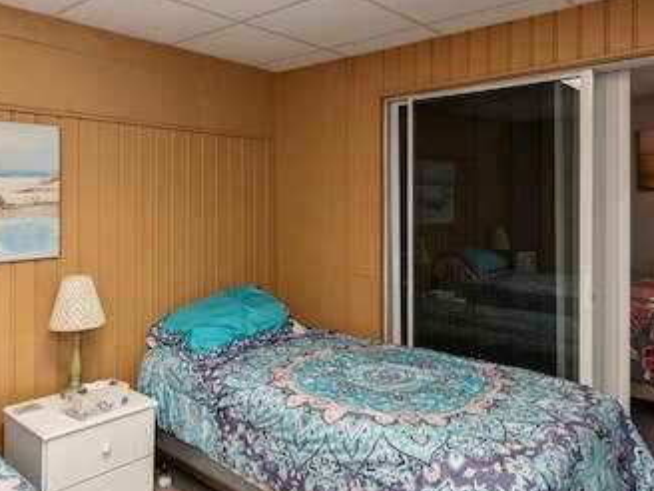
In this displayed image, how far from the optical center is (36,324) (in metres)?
2.79

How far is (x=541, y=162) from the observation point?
10.0 ft

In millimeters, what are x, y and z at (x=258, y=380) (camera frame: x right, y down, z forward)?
(-333, 636, 2637)

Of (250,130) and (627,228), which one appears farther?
(250,130)

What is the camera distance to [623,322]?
2.98 meters

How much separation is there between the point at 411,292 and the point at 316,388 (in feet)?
4.16

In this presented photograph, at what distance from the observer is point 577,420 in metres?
2.15

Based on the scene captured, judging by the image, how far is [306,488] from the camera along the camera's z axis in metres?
2.23

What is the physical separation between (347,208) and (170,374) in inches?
61.4

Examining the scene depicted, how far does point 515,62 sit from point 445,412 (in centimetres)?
189

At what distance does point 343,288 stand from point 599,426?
1.87 meters

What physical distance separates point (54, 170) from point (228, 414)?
1519mm

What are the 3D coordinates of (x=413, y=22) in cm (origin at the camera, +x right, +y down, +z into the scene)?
(46, -121, 297)

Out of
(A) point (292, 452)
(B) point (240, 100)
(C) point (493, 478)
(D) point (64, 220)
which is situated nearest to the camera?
(C) point (493, 478)

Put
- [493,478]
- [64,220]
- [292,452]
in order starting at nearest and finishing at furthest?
[493,478]
[292,452]
[64,220]

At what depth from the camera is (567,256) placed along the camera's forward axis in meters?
3.00

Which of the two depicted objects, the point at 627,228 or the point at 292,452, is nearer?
the point at 292,452

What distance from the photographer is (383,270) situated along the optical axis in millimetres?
3596

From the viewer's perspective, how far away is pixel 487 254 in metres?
3.34

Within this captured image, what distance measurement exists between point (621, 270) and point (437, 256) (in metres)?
1.01

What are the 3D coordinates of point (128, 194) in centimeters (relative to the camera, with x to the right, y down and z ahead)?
(-116, -30, 317)

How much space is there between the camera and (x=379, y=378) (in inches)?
105

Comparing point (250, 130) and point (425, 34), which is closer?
point (425, 34)
